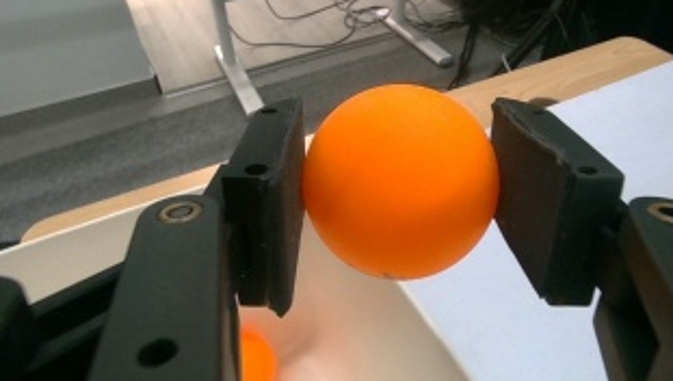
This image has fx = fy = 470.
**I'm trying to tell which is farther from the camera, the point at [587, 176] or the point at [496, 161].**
the point at [496, 161]

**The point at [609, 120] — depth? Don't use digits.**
four hundred eighty-two millimetres

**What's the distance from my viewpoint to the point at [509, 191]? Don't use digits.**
one hundred one millimetres

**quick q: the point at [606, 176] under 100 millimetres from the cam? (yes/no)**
yes

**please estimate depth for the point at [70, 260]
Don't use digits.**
two hundred thirteen millimetres

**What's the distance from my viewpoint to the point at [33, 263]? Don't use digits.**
two hundred six millimetres

